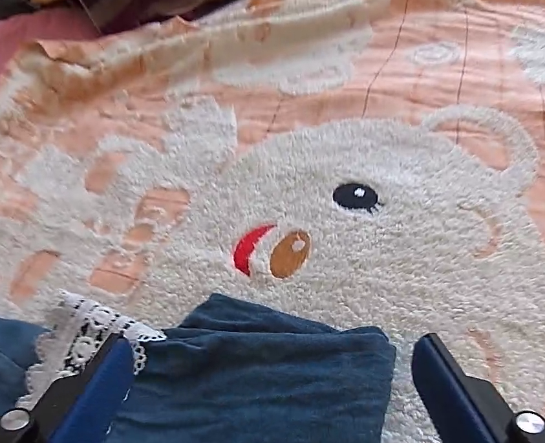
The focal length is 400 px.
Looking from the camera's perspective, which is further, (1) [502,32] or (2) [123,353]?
(1) [502,32]

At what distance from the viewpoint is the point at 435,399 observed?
0.296ft

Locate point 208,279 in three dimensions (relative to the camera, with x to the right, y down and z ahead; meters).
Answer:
(-0.039, 0.035, 0.241)

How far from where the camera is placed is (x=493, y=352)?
0.550 feet

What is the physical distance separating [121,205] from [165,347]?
172 millimetres

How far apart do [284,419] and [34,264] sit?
0.840 feet

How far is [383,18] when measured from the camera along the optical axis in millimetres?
443

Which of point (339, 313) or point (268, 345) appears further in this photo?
point (339, 313)

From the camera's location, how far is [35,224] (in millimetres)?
333

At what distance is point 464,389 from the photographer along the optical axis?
0.261 feet

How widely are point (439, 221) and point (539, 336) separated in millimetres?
94

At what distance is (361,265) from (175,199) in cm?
15.8

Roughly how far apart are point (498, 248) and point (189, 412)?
0.191 m

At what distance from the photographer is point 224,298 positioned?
0.204 m

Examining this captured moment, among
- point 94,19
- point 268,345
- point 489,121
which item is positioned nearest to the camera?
point 268,345

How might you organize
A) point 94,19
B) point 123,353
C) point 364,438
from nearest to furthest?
1. point 123,353
2. point 364,438
3. point 94,19

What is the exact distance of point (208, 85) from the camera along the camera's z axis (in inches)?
16.89

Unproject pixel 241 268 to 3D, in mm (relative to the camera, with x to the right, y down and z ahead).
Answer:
(-19, 29, 241)

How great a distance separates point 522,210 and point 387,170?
9.8 centimetres

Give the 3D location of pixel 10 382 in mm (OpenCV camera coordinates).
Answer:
(-162, 97, 192)

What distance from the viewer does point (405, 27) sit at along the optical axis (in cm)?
42.3

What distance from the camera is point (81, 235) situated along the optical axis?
30.5 cm

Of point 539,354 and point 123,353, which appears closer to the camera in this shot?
point 123,353
